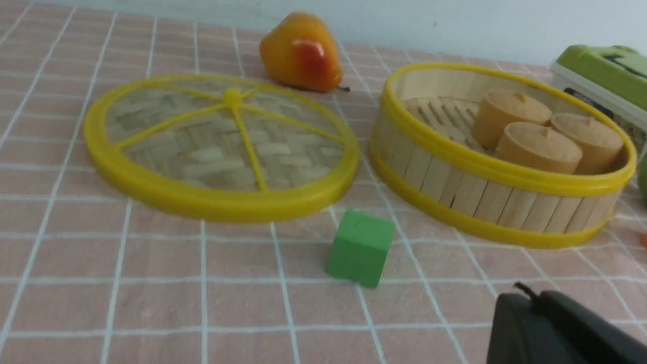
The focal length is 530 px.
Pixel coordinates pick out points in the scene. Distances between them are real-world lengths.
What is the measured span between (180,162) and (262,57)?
0.236 m

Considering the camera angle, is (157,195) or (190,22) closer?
(157,195)

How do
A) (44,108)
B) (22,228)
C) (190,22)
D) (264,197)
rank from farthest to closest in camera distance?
(190,22) → (44,108) → (264,197) → (22,228)

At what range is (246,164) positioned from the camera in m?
0.392

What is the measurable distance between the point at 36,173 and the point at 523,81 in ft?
1.498

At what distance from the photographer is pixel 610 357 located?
8.9 centimetres

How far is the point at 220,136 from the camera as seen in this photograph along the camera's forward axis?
0.408 metres

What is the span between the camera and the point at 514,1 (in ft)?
2.602

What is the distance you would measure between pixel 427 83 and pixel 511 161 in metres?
0.163

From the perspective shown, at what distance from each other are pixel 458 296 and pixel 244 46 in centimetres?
43.8

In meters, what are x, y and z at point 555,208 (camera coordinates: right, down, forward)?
(0.172, 0.020, 0.398)

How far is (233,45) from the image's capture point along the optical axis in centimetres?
66.0

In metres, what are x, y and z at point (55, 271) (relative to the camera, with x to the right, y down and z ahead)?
(-0.150, 0.050, 0.299)

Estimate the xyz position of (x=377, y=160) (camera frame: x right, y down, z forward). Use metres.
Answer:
(0.047, -0.019, 0.465)

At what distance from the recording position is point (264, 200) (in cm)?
36.9

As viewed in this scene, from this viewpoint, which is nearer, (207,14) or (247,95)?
(247,95)

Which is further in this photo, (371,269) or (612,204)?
(612,204)

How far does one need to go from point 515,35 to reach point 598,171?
0.441m

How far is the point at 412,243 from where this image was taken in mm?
388

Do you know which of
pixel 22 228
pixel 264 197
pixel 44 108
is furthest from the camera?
pixel 44 108

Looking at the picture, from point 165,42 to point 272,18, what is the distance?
0.574 ft

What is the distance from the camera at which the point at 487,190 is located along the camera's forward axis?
0.396 metres

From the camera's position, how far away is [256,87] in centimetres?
50.5
